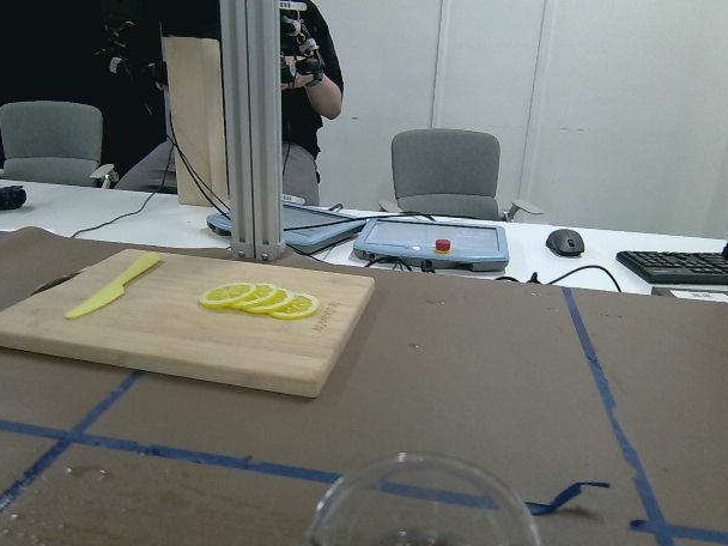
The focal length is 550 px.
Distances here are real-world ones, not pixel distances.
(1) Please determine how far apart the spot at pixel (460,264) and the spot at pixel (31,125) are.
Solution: approx. 2.302 metres
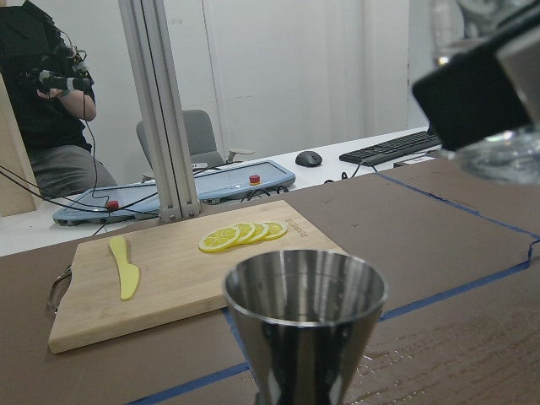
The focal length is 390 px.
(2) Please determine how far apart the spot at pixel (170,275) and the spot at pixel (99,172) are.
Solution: approx. 1.058 metres
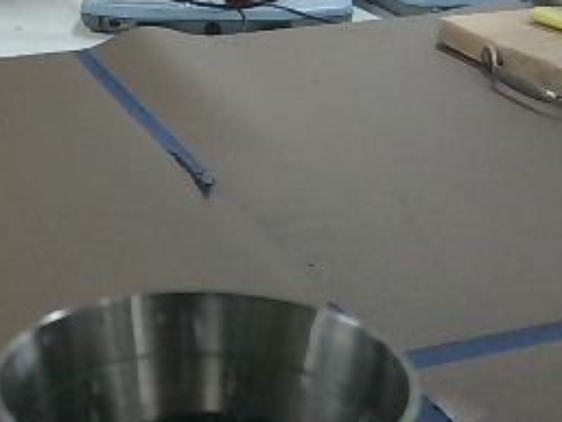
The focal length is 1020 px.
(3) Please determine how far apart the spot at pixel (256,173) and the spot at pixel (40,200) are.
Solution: approx. 0.107 metres
